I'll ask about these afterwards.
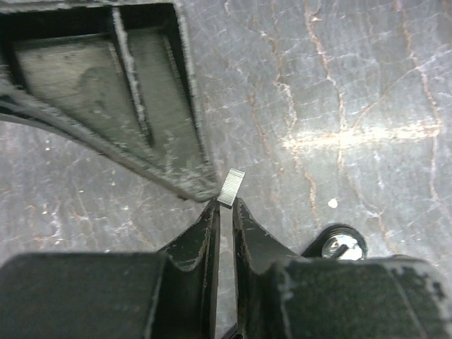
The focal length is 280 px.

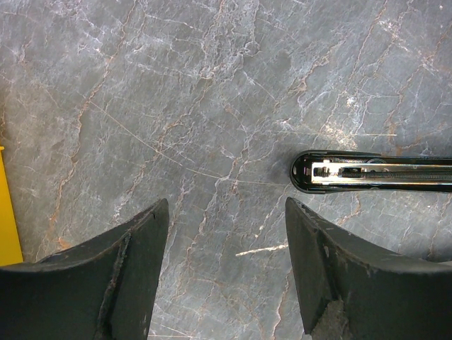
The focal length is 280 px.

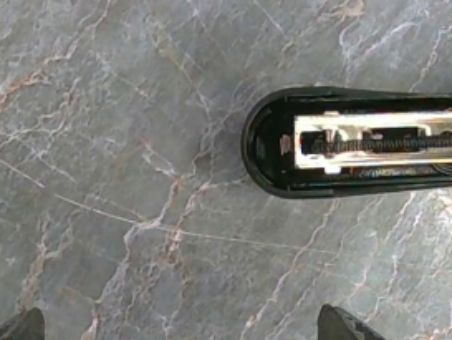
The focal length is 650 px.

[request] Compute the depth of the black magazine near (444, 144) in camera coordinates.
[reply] 0.181 m.
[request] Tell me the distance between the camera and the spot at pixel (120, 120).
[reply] 0.188 m.
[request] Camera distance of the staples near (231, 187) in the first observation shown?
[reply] 0.131 m.
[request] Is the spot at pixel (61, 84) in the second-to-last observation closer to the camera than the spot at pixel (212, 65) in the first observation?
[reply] Yes.
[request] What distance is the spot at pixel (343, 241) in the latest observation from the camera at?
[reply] 0.194 m.
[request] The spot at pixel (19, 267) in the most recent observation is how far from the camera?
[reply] 0.186 m.
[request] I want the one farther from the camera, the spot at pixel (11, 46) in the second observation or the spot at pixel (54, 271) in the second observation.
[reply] The spot at pixel (11, 46) in the second observation.
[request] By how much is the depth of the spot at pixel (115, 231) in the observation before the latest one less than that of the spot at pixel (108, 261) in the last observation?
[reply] 0.088 m.
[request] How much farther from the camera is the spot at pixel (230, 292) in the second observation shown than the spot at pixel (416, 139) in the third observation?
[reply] 0.031 m.
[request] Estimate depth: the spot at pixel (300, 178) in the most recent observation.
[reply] 0.181 m.
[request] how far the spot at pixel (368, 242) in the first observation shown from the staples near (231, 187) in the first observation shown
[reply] 0.149 m.
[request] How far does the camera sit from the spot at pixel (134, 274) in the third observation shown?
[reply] 0.189 m.
